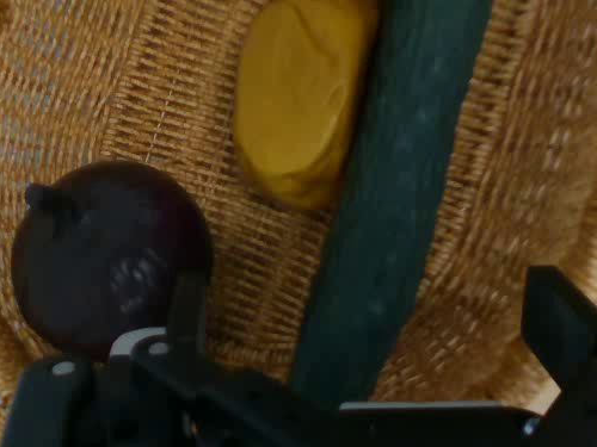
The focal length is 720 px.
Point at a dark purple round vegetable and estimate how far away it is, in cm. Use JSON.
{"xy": [108, 256], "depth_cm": 26.6}
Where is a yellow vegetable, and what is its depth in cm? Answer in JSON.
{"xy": [301, 89], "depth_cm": 26.4}
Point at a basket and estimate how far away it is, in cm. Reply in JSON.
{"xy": [63, 66], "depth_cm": 33.8}
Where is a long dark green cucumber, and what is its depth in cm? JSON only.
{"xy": [406, 162], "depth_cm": 24.1}
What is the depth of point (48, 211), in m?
0.260
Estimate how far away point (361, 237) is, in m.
0.242
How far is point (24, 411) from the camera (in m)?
0.118
